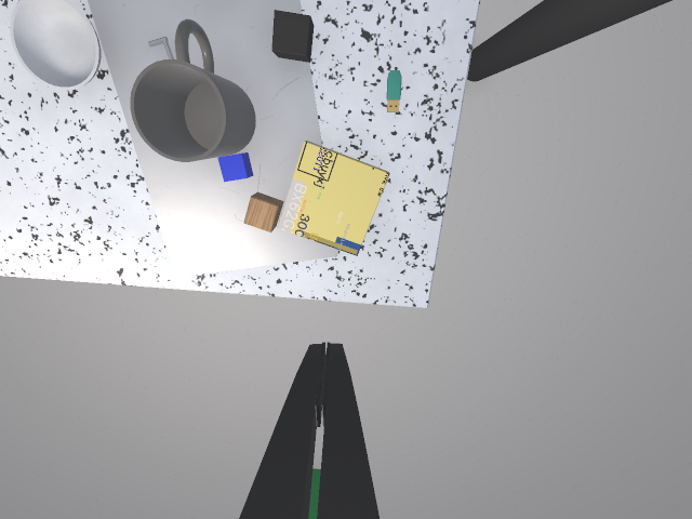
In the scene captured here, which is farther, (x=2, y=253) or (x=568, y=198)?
(x=568, y=198)

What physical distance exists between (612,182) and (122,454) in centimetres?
230.8

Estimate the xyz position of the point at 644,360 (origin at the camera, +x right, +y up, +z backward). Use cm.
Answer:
(121.2, -41.0, -145.3)

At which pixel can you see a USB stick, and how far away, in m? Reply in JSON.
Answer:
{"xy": [394, 91], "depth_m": 0.367}

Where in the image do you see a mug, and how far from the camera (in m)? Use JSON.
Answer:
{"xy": [190, 105], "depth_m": 0.375}

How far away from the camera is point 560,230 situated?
1.280m

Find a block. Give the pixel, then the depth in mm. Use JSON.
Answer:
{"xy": [292, 36], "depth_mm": 328}

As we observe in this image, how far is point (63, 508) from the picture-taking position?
1783 mm

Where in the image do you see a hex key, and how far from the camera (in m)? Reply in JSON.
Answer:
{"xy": [165, 44], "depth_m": 0.357}

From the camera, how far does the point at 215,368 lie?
1494 millimetres

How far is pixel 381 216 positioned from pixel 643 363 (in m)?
1.637

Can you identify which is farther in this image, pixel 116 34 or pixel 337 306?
pixel 337 306

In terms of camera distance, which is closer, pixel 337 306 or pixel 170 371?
pixel 337 306

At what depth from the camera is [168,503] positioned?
176.0cm

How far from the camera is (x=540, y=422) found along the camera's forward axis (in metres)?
1.564

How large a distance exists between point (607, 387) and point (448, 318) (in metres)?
0.763

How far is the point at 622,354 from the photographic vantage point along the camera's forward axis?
144.5cm

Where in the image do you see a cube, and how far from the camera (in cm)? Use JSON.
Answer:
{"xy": [263, 212], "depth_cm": 38.4}

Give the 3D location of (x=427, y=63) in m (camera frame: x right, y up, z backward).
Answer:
(0.083, 0.199, -0.364)

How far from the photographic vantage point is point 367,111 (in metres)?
0.380

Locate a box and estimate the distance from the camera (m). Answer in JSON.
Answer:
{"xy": [332, 198], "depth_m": 0.387}

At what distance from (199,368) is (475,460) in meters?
1.297

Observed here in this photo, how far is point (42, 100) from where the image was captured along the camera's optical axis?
1.250 feet
